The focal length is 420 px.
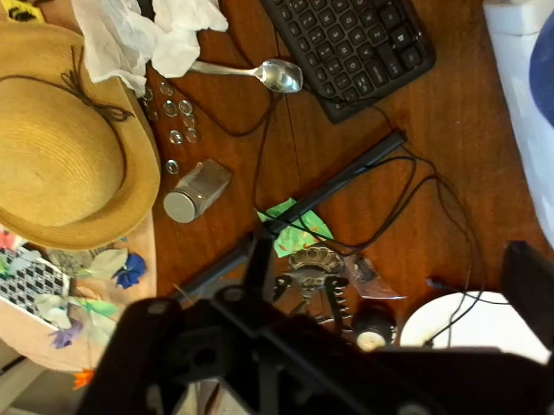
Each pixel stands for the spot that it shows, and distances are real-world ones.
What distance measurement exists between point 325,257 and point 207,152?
22.1 centimetres

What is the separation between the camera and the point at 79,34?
0.561 m

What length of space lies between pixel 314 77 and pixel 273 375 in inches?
16.97

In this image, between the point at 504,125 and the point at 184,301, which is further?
the point at 184,301

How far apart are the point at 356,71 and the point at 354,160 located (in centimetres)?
9.9

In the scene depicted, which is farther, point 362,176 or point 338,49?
point 362,176

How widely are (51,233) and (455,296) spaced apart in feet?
1.999

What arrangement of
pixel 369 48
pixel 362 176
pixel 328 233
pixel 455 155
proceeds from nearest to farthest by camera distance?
pixel 369 48, pixel 455 155, pixel 362 176, pixel 328 233

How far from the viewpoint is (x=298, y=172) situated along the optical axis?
563 mm

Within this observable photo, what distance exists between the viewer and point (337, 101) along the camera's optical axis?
48.5 cm

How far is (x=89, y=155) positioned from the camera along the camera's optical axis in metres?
0.544

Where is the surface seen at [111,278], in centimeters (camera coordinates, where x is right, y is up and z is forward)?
(-27.8, -11.9, 73.6)

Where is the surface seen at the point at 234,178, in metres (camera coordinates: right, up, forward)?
(-0.059, 0.041, 0.598)

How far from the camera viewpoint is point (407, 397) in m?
0.070

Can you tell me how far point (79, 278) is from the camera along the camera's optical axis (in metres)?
0.771

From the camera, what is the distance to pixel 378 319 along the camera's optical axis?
588 millimetres

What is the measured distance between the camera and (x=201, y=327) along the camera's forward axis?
11.3 cm

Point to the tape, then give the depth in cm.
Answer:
(553, 75), 24.5 cm
